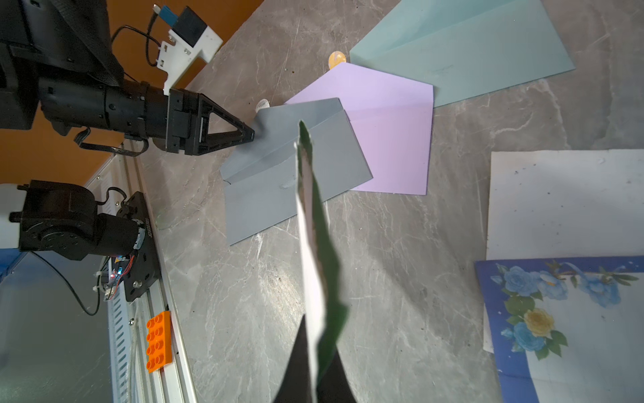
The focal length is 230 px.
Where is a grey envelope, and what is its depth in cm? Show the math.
Position in the image: (258, 170)
Endpoints: (257, 114), (294, 194)
Span in pixels = sqrt((294 - 257)^2 + (194 - 114)^2) = 88 px
Real span: about 12.8 cm
Distance = focal length * real span / span in pixels = 230 * 12.8 / 88 = 33.5 cm
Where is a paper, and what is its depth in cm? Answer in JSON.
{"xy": [475, 48], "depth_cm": 27.4}
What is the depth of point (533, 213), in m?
0.199
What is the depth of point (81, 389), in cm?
35.1
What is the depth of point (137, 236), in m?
0.392
